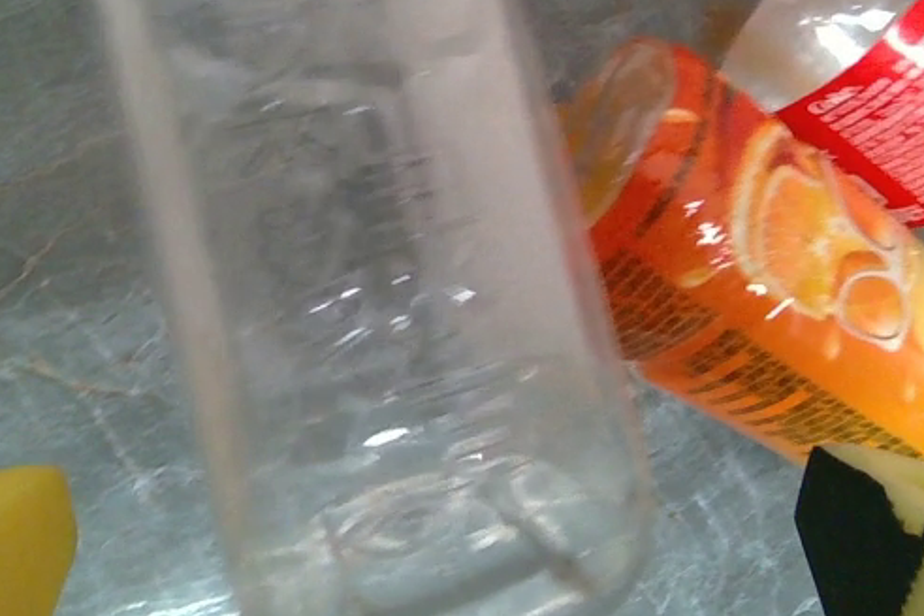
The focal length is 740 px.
With x set to the orange bottle at (772, 304)'s center column, would img[:, x:] contain the red label at (923, 78)'s center? -> Yes.
A cursor meant for the orange bottle at (772, 304) was placed on the red label at (923, 78) by mistake. Which direction, as seen in this photo, corrects it: right or left? -> Left.
